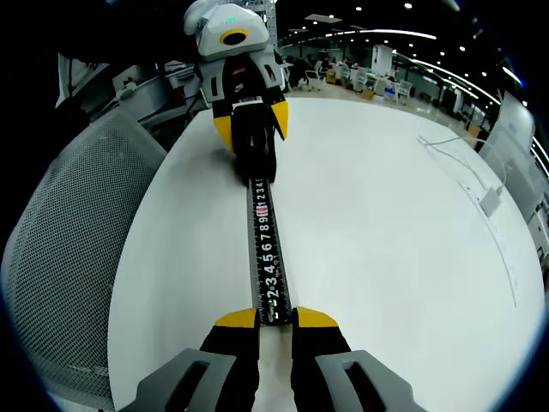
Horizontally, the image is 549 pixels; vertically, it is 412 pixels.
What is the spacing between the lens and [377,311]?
11.5cm

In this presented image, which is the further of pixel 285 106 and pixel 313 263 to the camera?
pixel 285 106

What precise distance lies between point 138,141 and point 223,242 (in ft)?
0.950

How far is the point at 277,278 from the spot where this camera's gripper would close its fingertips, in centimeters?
1.9

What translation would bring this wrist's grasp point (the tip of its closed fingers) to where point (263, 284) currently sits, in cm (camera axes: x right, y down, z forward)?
(-1.3, -1.4, 0.2)

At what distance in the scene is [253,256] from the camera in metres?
0.147

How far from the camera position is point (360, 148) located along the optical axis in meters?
0.246

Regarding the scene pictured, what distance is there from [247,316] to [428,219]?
8.61 inches

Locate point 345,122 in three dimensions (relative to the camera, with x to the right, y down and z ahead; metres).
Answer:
(0.141, -0.198, 0.313)

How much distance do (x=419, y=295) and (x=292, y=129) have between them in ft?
0.999

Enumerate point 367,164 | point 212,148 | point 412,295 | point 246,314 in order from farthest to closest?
point 212,148 → point 367,164 → point 412,295 → point 246,314

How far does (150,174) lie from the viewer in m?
0.275

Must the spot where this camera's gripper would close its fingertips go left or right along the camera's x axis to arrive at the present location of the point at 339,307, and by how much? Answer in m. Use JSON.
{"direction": "right", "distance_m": 0.044}

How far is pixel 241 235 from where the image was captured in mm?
165

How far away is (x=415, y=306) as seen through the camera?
11.0 centimetres

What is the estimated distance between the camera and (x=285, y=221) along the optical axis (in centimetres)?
17.3

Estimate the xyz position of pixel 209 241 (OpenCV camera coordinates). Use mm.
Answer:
(-62, 21, 163)

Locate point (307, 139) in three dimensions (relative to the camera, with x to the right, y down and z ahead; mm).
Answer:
(50, -126, 265)

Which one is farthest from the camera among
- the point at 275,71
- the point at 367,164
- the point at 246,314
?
the point at 367,164

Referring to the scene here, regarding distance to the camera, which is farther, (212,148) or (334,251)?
(212,148)

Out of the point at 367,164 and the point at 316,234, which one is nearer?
the point at 316,234

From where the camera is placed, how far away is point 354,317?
0.377 feet

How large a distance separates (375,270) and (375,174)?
0.441 feet

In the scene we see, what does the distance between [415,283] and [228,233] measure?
18.4 centimetres

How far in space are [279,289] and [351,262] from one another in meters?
0.066

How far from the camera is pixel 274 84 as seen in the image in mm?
174

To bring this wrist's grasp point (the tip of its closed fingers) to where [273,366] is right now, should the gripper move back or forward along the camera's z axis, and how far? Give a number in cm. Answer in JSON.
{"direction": "back", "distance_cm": 2.8}
